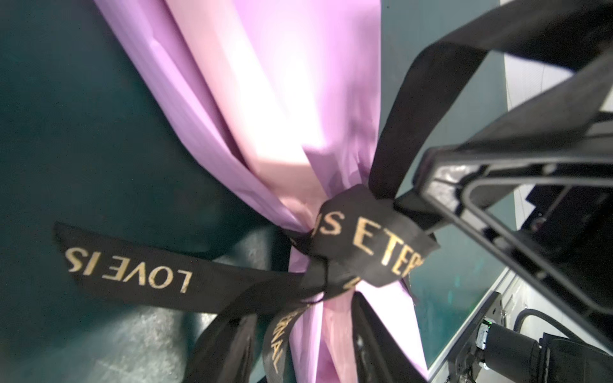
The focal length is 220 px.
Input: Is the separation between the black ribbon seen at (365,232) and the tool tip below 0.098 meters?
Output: Yes.
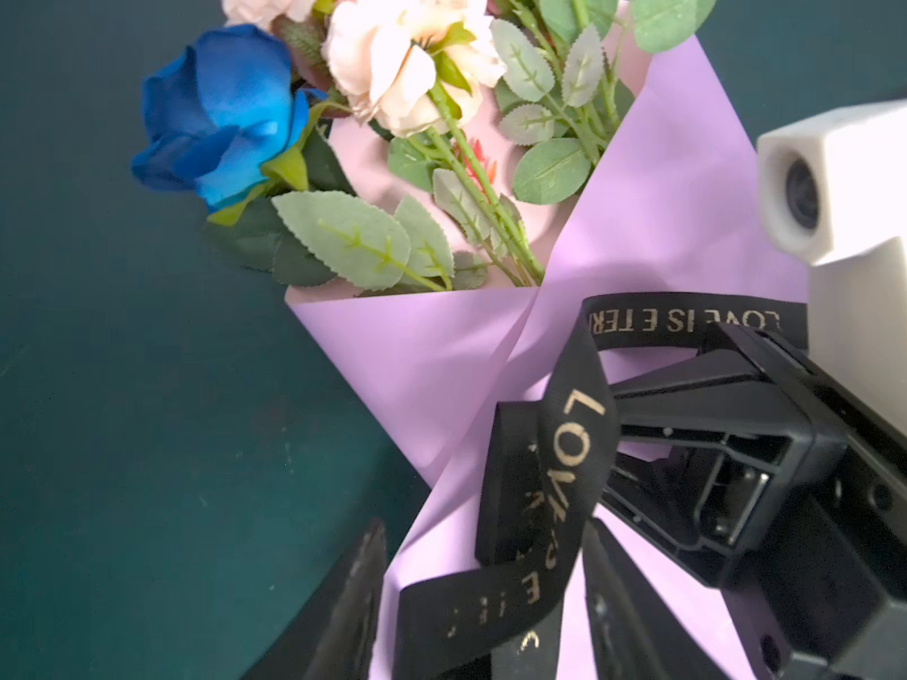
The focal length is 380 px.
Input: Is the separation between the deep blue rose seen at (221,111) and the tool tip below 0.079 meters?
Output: No.
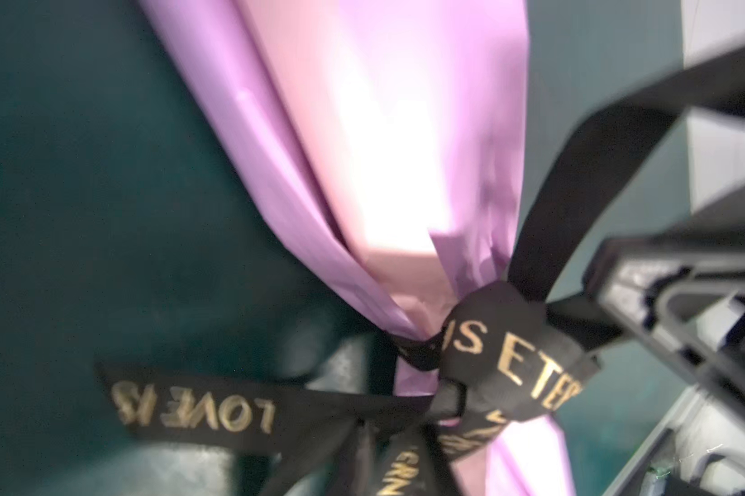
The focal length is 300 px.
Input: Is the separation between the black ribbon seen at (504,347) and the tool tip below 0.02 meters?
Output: No.
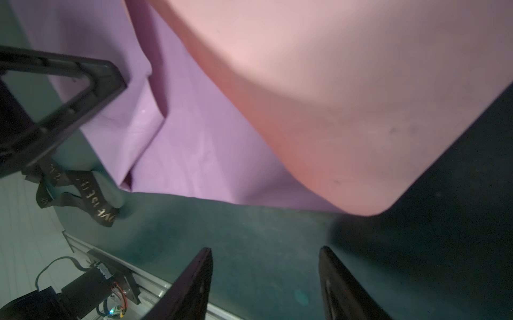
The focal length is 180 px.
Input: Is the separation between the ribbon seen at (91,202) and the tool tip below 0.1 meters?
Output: No.
